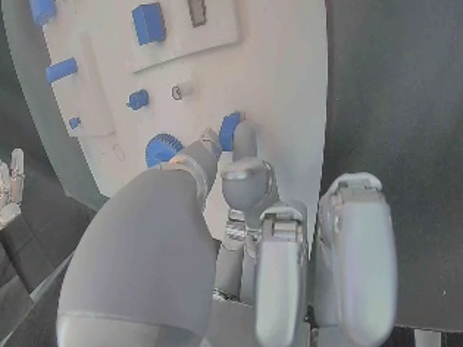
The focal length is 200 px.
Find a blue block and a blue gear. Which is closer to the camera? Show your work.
Blue block: pixel (149, 19), depth ≈ 11.9 cm
Blue gear: pixel (163, 146), depth ≈ 19.1 cm
Compare the depths: 11.9 < 19.1
Closer to the camera: blue block
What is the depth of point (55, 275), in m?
1.004
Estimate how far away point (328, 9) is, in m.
0.083
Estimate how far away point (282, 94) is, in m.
0.119
